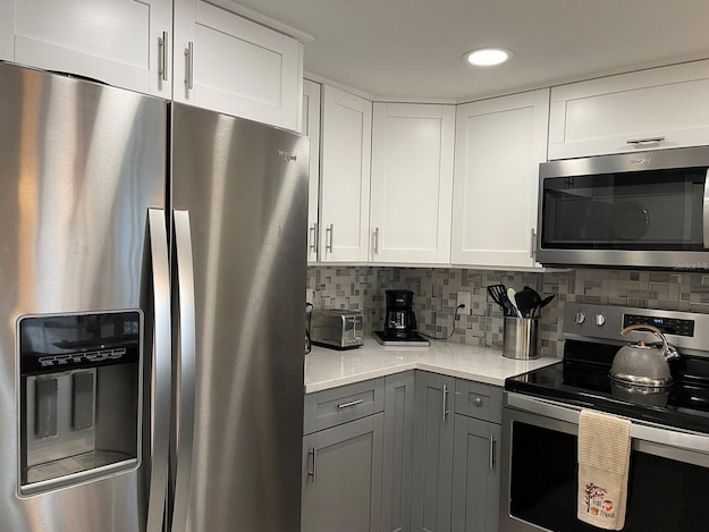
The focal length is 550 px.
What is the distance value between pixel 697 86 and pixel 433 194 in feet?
3.73

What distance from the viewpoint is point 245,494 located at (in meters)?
1.58

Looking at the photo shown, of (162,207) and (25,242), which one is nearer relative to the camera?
(25,242)

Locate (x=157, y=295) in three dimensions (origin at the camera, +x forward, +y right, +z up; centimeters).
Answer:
(128, -46, -7)

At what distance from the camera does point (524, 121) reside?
243cm

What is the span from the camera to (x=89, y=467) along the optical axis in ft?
4.10

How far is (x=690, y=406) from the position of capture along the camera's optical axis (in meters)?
1.82

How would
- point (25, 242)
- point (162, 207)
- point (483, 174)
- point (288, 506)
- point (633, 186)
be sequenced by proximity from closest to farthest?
point (25, 242) → point (162, 207) → point (288, 506) → point (633, 186) → point (483, 174)

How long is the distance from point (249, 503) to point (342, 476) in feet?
1.92

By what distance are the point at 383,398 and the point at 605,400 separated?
33.0 inches

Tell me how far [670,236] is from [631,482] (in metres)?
0.87

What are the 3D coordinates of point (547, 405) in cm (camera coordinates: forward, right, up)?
(198, 70, -50)

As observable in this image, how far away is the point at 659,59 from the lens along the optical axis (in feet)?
6.78

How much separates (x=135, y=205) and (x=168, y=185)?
4.1 inches

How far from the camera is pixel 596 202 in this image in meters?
2.16

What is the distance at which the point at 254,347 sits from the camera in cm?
158

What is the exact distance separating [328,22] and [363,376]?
1280 millimetres

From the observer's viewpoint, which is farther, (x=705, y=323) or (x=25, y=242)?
(x=705, y=323)

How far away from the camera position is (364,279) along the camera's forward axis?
3055 millimetres

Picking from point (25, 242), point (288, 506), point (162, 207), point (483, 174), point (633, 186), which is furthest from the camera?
point (483, 174)

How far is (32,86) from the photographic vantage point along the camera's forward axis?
1101 mm

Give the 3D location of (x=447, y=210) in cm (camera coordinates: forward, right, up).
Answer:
(268, 45, 27)

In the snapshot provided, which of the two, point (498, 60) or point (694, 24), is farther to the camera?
point (498, 60)
